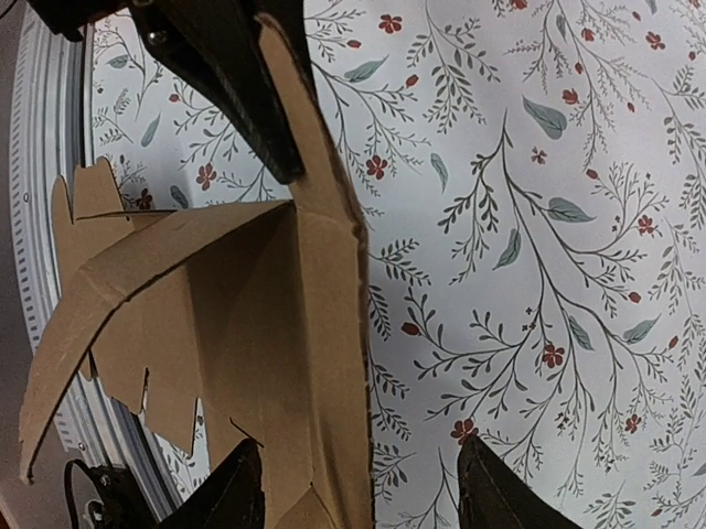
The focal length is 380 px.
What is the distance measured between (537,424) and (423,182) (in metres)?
0.176

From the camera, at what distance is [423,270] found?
226mm

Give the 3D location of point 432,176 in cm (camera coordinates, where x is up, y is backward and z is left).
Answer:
(5.2, -22.2, -4.7)

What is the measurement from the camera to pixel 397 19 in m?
0.220

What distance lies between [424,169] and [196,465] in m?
0.293

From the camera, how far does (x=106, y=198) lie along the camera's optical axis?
21.9 cm

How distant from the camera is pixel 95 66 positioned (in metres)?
0.277

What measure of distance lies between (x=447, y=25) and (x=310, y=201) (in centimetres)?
20.8

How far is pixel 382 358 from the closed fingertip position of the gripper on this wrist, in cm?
14.1

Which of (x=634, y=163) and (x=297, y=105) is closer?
(x=297, y=105)

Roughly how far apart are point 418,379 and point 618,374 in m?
0.138

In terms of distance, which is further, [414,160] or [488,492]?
[414,160]

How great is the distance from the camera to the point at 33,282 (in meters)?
0.302

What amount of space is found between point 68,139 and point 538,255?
0.420 m

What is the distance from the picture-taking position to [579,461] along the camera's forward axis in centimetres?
20.8

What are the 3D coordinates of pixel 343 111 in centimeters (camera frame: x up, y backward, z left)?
(9.8, -23.1, 0.7)

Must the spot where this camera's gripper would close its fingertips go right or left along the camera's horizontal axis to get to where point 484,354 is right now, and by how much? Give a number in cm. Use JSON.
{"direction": "right", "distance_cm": 7.9}

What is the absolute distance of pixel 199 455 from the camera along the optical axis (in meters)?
0.267

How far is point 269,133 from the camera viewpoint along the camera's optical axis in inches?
2.96

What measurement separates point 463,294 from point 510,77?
14.3 centimetres

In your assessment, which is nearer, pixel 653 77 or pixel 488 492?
pixel 488 492

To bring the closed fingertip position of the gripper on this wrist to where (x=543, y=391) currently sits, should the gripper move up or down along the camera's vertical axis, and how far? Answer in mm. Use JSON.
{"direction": "down", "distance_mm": 31}

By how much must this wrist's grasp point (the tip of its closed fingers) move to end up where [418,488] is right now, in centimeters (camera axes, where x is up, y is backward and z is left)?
(-10.8, -13.9, -4.4)

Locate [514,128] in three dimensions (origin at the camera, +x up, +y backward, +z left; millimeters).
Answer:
(83, -210, -99)

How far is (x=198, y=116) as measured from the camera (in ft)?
0.829
